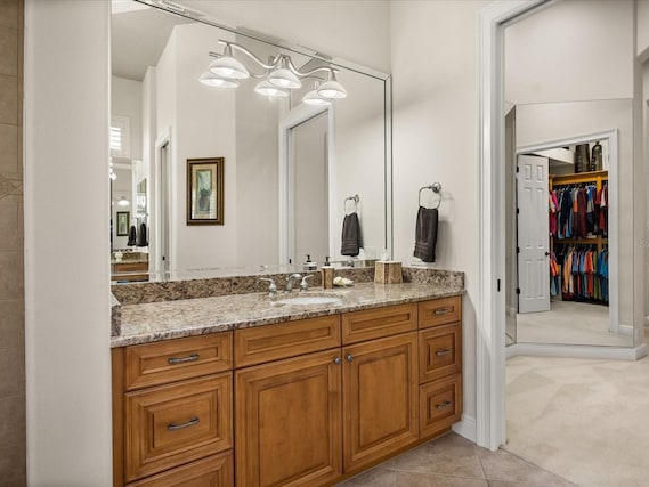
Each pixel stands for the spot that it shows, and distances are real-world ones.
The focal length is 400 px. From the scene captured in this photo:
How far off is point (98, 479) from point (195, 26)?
2008 mm

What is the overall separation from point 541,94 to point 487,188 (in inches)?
102

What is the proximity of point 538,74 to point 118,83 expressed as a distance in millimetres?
3934

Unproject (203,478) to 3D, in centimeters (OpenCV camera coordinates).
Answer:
(-43, 84, 142)

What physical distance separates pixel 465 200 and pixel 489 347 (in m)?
0.83

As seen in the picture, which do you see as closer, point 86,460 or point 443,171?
point 86,460

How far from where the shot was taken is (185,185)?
6.83 ft

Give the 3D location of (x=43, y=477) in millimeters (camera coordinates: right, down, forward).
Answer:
(-819, 682, 1152)

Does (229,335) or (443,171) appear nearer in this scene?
(229,335)

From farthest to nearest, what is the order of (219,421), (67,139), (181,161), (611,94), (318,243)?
1. (611,94)
2. (318,243)
3. (181,161)
4. (219,421)
5. (67,139)

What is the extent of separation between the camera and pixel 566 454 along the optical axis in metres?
2.14

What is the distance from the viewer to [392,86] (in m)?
2.78

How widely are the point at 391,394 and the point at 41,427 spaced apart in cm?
144

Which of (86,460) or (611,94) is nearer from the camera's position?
(86,460)

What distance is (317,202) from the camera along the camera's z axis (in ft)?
8.55

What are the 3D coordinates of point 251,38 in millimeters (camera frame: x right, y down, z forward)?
(-406, -1141, 2213)

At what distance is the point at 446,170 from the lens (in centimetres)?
241

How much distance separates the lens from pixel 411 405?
6.81ft

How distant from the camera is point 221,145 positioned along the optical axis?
85.7 inches

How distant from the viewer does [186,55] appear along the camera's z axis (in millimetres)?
2047

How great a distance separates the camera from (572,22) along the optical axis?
158 inches

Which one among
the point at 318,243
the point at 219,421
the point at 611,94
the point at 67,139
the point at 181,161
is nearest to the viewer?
the point at 67,139

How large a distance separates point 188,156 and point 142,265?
2.00ft
